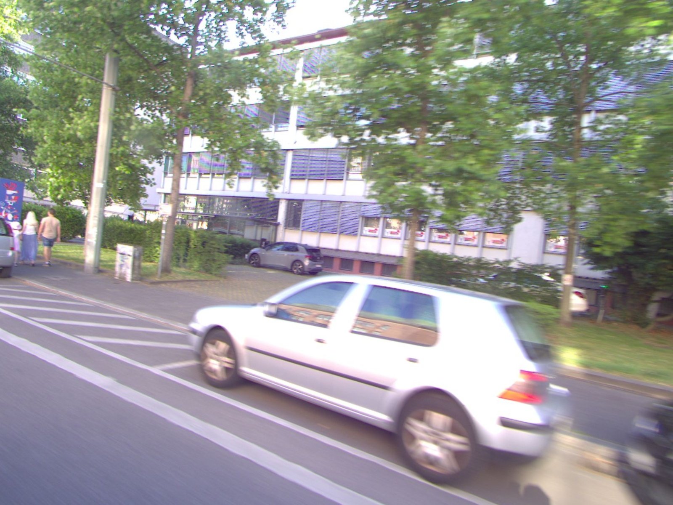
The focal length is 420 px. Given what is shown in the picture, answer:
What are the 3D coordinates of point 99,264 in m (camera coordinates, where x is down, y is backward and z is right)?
(0.36, -13.12, -7.64)

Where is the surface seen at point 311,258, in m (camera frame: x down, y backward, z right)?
(0.29, -21.09, -1.27)

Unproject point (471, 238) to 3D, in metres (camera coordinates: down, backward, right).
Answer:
(-0.72, -22.68, 7.28)

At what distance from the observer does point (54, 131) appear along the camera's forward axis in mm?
14763

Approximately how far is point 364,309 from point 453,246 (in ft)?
65.6

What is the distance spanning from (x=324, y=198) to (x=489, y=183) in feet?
62.5

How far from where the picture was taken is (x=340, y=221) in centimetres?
2644

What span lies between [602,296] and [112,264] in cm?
1850

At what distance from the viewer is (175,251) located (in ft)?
54.9

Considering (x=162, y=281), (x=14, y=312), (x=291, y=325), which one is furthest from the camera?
(x=162, y=281)

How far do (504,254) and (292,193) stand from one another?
551 inches

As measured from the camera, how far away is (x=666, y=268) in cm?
1289

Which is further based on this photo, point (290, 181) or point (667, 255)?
point (290, 181)

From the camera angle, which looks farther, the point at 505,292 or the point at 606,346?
the point at 505,292

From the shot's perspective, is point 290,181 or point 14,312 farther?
point 290,181

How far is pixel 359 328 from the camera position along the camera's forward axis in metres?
3.96

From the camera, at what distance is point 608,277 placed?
15905mm

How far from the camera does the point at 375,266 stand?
83.3 feet

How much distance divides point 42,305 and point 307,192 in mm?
21039

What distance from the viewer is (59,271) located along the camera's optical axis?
12728mm

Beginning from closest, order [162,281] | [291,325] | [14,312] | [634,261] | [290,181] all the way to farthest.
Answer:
1. [291,325]
2. [14,312]
3. [162,281]
4. [634,261]
5. [290,181]

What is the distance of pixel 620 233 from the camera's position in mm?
8641

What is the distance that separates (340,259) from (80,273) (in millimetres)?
16123
